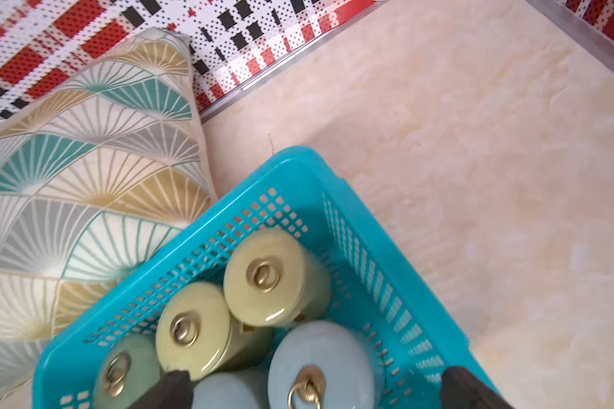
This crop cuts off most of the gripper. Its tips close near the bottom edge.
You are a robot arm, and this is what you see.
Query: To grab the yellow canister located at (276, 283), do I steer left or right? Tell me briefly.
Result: Left!
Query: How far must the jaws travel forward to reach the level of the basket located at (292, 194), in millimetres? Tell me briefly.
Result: Estimated 196 millimetres.
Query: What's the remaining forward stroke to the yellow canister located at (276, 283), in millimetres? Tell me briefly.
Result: Close to 124 millimetres.
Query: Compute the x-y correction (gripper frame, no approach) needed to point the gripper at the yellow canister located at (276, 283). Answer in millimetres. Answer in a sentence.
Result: The in-plane displacement from the gripper axis to the yellow canister located at (276, 283) amounts to 30 millimetres to the left and 45 millimetres down.
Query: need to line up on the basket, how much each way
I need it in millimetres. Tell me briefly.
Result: Roughly 20 millimetres to the left and 3 millimetres up.
